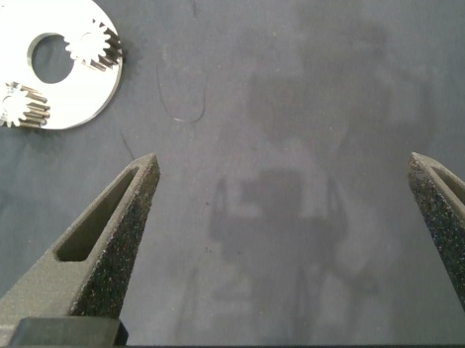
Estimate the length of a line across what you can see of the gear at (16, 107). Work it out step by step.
Real size: about 3.9 cm
Endpoints: (16, 126), (18, 83)
Size in the image = sqrt((18 - 16)^2 + (126 - 83)^2) = 43 px
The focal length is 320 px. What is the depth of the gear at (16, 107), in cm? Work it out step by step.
Distance from the camera = focal length * real size / size in the image = 320 * 3.9 / 43 = 29.0 cm
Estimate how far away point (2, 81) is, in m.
0.312
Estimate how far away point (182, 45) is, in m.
0.314
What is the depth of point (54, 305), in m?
0.066
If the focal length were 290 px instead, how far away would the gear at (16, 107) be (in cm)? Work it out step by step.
Distance from the camera = focal length * real size / size in the image = 290 * 3.9 / 43 = 26.3 cm
